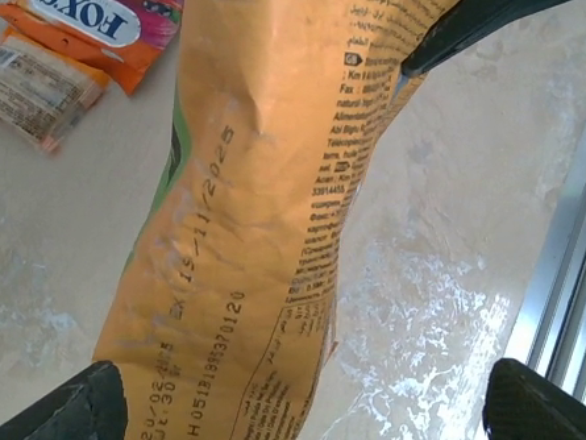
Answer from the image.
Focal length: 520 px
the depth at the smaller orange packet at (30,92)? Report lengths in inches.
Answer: about 15.3 inches
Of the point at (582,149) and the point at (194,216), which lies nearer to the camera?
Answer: the point at (194,216)
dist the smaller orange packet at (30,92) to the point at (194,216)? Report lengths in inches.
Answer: about 14.3 inches
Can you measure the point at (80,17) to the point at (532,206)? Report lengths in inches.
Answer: about 15.8 inches
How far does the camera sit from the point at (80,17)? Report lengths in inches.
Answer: about 16.1 inches
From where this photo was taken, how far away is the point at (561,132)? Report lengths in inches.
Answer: about 17.5 inches
